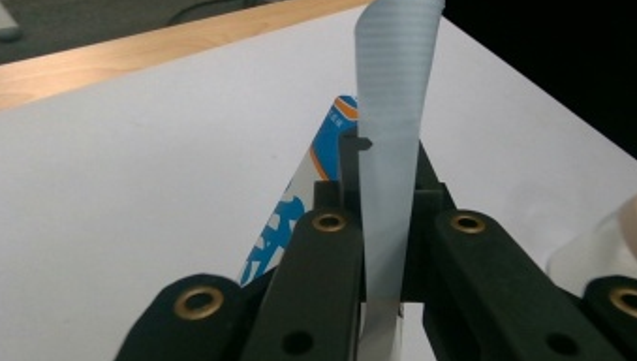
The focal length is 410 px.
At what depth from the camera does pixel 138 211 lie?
0.266 meters

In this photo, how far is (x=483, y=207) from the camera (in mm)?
342

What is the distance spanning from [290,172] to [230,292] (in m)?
0.252

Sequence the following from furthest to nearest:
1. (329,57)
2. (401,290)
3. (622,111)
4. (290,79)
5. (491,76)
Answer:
(622,111) → (491,76) → (329,57) → (290,79) → (401,290)

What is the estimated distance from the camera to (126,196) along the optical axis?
27.1 centimetres

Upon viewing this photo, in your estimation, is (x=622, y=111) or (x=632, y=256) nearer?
(x=632, y=256)

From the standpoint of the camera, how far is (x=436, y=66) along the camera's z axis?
46.1 cm

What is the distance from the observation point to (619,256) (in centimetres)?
25.1

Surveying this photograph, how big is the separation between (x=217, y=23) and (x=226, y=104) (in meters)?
0.143

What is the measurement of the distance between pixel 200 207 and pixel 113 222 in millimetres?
51

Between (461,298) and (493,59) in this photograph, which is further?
(493,59)

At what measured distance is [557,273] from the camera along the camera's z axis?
30.4 centimetres

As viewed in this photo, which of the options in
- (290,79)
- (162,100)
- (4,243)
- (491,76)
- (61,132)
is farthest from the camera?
(491,76)

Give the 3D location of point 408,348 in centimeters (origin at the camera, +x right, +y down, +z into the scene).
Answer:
(5.6, 10.5, 25.2)

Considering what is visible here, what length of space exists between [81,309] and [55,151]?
0.371ft

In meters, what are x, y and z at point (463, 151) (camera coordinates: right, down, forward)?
(0.139, -0.028, 0.381)

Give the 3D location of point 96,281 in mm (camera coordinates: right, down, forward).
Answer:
(-122, 55, 235)

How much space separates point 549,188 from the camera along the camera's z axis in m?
0.378

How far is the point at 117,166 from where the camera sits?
283 mm

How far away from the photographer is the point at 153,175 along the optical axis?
28.4cm

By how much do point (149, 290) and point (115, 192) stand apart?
2.82 inches

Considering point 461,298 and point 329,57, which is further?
point 329,57

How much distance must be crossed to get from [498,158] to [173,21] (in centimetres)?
139.8
